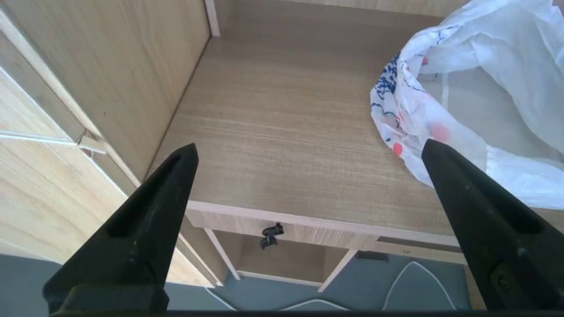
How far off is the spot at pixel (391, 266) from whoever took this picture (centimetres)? Roughly 94 centimetres
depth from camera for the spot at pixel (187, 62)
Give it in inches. Roughly 17 inches
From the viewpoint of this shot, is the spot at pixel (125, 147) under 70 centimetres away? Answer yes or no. Yes
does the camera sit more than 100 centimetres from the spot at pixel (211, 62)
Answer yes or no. No
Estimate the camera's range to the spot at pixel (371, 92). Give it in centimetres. Roughly 41 centimetres
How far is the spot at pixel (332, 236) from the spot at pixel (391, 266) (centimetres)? Roughly 65 centimetres
